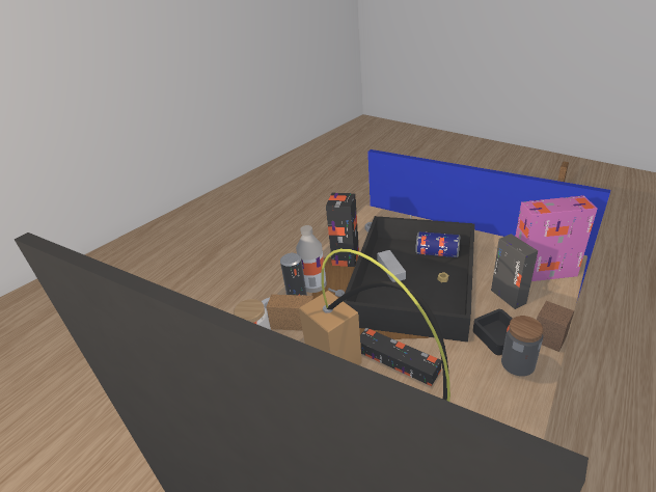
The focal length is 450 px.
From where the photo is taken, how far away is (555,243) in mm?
1104

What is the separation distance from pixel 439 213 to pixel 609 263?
59.67 inches

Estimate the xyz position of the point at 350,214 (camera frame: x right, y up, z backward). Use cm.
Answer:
(6.1, 8.4, -119.8)

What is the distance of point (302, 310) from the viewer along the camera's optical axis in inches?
36.92

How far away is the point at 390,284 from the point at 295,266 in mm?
367

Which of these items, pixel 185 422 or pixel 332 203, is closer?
pixel 185 422

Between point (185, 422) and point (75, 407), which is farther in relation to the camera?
point (75, 407)

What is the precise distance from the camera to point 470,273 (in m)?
1.109

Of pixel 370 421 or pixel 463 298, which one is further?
pixel 463 298

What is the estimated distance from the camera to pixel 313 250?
45.32 inches

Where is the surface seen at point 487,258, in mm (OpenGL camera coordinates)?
(461, -37, -1271)

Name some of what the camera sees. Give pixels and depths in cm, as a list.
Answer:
- bottle (310,260): 116.0 cm
- jar (522,346): 87.8 cm
- tray (492,329): 104.5 cm
- box (400,356): 96.5 cm

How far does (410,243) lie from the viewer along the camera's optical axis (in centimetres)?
136.4

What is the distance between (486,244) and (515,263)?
29.5 cm

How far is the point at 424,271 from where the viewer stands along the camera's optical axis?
1247 millimetres

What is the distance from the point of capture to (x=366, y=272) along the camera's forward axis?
126.8 centimetres

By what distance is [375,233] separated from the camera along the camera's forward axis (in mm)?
1356

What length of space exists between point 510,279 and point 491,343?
0.180 m
